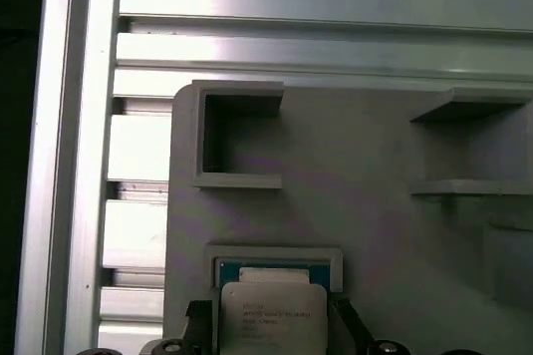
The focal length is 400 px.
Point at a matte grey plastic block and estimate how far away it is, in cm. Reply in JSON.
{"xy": [481, 136], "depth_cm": 16.8}
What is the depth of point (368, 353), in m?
0.106
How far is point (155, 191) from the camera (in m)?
0.187
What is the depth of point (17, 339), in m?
0.178
